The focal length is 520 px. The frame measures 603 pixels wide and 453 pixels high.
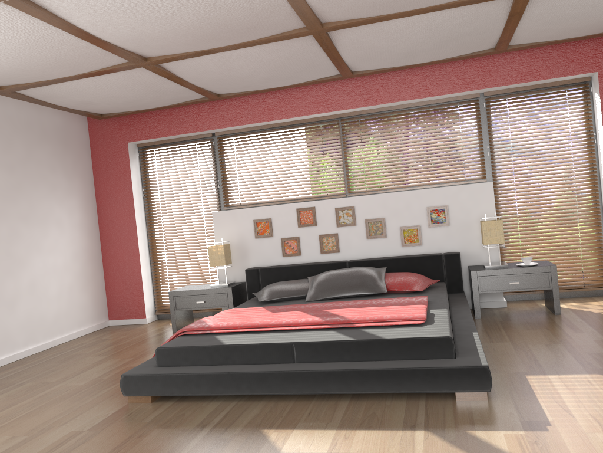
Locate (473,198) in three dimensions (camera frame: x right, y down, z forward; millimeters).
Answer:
(1653, -268, 5013)

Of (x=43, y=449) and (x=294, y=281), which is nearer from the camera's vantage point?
(x=43, y=449)

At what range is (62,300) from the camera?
5.46 meters

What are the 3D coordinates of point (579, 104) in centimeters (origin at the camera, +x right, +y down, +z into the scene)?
(266, -117, 500)

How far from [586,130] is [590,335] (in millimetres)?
2216

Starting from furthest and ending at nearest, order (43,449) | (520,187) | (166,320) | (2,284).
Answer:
(166,320), (520,187), (2,284), (43,449)

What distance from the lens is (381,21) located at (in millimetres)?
3681

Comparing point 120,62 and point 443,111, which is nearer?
point 120,62

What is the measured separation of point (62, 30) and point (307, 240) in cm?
299

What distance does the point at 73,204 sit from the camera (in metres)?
5.77

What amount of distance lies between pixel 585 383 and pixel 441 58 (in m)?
3.10

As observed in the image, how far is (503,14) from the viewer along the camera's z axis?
3.81 meters

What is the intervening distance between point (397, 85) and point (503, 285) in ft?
7.21

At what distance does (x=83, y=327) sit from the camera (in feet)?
18.8

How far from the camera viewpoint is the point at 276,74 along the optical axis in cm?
462

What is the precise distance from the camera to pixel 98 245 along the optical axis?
241 inches

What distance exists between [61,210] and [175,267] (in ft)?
4.54

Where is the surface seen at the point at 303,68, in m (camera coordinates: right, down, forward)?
(0.02, -1.38, 4.58)

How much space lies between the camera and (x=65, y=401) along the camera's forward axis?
343cm

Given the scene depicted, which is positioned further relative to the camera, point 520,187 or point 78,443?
point 520,187

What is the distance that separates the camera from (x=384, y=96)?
5278 millimetres

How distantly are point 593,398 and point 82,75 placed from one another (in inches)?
164

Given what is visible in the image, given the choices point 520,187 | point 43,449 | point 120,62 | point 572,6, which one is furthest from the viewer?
point 520,187
